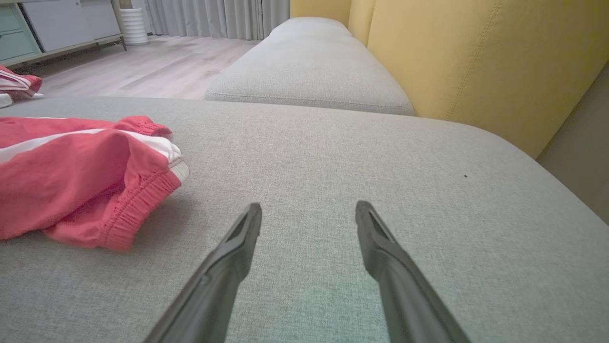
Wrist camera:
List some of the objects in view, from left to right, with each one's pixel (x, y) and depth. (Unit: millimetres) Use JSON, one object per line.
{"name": "red jacket", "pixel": [80, 182], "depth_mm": 157}
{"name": "white ribbed pot", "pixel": [135, 33], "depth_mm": 2612}
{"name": "gray curtain", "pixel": [247, 19], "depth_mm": 3169}

